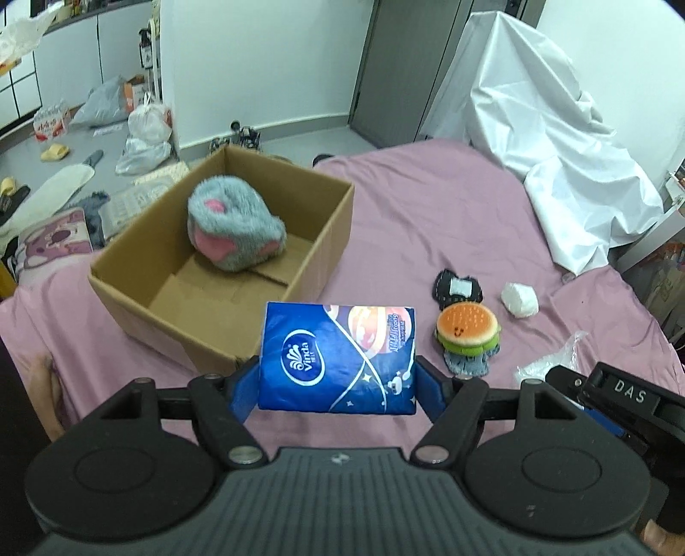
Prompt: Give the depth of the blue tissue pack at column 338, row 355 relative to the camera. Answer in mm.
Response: 126 millimetres

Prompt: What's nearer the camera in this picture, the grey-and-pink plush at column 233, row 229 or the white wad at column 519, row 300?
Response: The grey-and-pink plush

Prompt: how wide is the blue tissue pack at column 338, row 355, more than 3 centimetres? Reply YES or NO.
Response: YES

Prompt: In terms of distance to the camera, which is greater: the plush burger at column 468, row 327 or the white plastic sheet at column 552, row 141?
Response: The white plastic sheet

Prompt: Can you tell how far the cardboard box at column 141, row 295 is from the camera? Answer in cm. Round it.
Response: 26 centimetres

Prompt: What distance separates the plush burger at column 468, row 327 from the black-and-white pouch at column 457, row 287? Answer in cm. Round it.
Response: 7 centimetres

